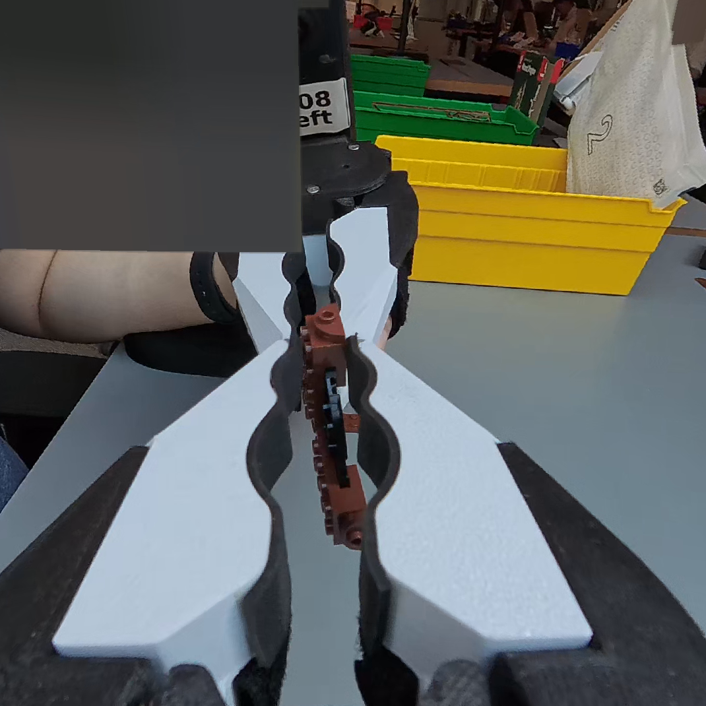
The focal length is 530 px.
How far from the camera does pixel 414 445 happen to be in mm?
94

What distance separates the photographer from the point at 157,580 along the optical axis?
68 mm

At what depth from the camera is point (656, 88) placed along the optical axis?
0.52 m

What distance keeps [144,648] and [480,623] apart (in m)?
0.04

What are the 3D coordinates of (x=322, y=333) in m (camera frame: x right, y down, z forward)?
(-0.009, -0.005, 0.148)

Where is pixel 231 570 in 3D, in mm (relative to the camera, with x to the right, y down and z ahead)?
(-17, 30, 70)

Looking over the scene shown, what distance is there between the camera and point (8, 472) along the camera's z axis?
11.79 inches

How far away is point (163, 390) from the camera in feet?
1.21

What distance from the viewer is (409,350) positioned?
44.6 cm

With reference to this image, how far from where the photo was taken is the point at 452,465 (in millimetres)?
89

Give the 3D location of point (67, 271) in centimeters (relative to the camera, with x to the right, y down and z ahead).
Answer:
(-21.1, -5.8, 38.7)

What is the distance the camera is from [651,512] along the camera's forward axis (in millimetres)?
314

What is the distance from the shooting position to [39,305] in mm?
399
